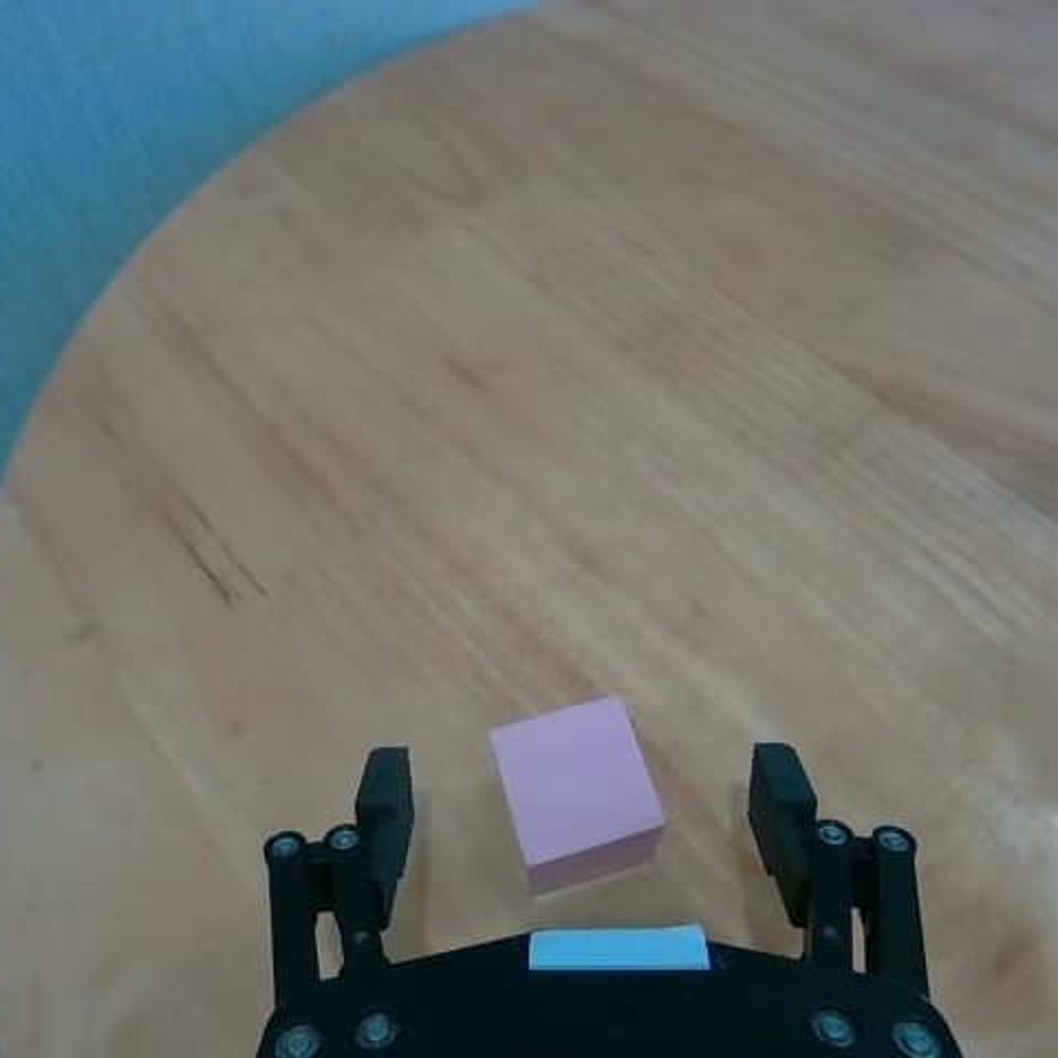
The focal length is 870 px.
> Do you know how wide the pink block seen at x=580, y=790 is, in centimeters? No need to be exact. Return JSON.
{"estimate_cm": 3}
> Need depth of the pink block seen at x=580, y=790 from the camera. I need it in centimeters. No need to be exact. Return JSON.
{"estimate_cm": 18}
